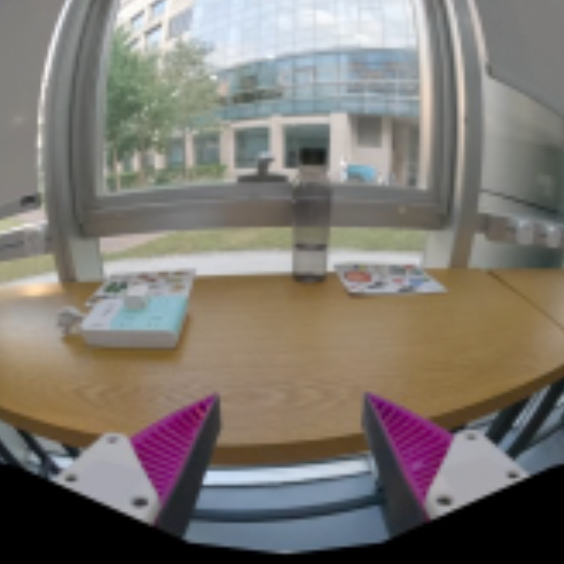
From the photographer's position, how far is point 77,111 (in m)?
0.489

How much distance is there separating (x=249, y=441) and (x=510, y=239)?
839 millimetres

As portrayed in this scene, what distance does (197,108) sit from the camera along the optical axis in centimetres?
56.2

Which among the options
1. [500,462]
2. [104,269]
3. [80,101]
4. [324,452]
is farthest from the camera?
[104,269]

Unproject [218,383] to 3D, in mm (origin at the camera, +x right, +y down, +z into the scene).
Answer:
(-75, 120, 337)

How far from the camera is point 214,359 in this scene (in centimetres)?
37.9

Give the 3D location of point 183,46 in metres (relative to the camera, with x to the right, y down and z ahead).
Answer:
(-0.228, -0.540, 0.499)

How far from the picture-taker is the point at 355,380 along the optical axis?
1.117ft

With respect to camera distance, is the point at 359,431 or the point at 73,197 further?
the point at 73,197

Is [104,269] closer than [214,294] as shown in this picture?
No

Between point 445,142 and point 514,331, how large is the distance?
19.19 inches

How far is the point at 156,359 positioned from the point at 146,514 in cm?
34.8

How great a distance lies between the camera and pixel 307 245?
56.9cm

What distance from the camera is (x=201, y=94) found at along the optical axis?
549 mm

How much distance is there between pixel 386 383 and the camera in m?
0.331

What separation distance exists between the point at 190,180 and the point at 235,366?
17.75 inches

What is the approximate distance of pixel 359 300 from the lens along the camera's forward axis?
1.742ft

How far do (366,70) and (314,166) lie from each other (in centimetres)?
30.8

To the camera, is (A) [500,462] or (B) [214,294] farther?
(B) [214,294]

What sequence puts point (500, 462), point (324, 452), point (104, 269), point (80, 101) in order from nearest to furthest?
point (500, 462) < point (324, 452) < point (80, 101) < point (104, 269)

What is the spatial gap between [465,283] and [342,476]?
38.43 inches

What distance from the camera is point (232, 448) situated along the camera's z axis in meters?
0.255

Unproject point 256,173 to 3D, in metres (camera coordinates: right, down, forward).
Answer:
(-0.057, -0.236, 0.626)
